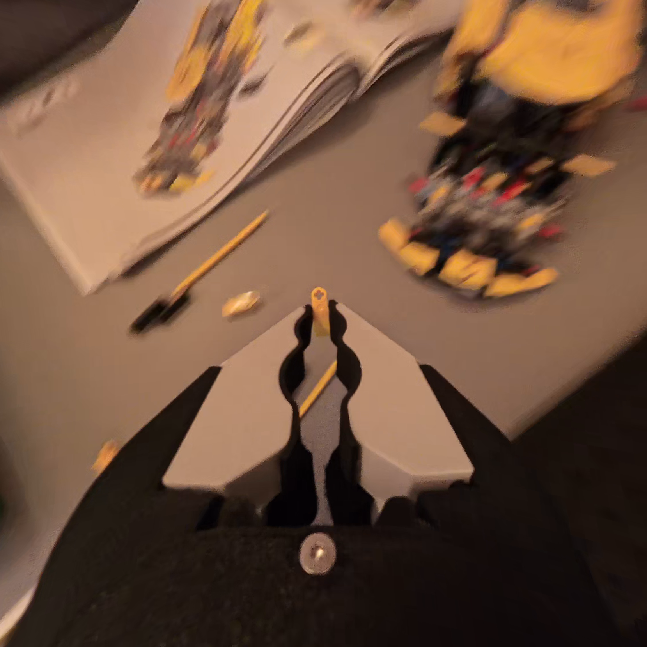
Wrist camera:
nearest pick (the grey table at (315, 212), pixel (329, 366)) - pixel (329, 366)
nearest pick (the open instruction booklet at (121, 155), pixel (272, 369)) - pixel (272, 369)
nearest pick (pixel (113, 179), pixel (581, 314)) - pixel (581, 314)
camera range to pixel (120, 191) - 0.254m
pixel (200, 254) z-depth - 0.241m
